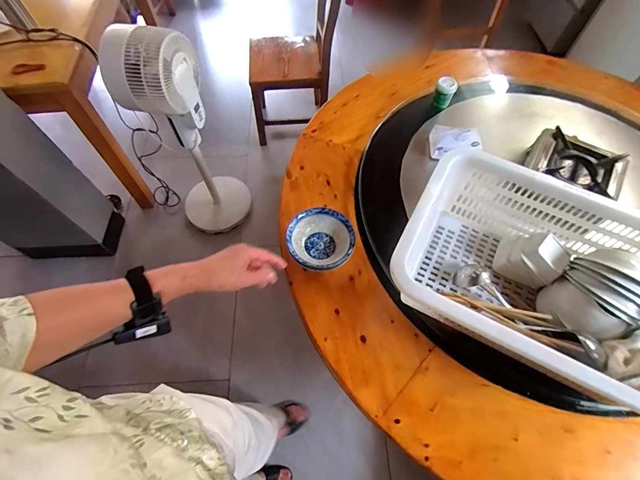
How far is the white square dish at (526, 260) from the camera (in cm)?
71.3
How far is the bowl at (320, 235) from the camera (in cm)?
78.1
